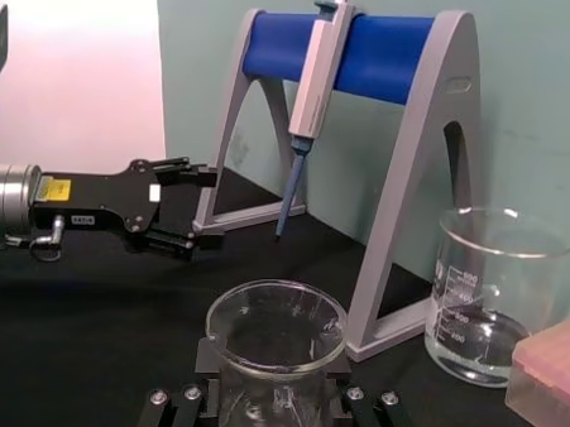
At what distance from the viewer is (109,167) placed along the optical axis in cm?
111.3

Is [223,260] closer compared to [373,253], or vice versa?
[373,253]

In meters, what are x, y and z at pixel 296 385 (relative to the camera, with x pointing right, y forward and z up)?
(0.003, 0.152, -0.052)

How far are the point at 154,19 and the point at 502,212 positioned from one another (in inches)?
34.34

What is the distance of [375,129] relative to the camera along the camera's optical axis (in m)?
0.578

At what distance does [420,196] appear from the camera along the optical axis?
54.0cm

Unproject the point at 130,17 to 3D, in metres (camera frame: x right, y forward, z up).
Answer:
(-0.325, 1.013, 0.415)

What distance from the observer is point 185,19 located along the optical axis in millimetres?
942

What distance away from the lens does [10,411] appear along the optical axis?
0.344 m

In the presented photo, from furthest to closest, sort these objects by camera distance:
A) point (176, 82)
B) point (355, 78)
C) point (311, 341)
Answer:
point (176, 82)
point (355, 78)
point (311, 341)

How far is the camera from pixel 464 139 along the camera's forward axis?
40.5 centimetres

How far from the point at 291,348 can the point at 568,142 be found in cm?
33.4

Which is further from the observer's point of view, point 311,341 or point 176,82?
point 176,82

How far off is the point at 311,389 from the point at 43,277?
1.470 ft

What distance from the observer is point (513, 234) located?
1.370 ft

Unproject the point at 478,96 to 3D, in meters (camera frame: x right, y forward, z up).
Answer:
(0.150, 0.395, 0.091)

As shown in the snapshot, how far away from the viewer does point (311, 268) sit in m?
0.565

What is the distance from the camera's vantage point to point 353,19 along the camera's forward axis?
439 mm

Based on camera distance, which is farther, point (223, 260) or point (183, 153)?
point (183, 153)

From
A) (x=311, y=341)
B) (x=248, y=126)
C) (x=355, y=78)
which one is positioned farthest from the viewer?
(x=248, y=126)

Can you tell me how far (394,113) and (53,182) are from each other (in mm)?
357

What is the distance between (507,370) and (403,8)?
0.351 m

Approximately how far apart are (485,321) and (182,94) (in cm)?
80.2
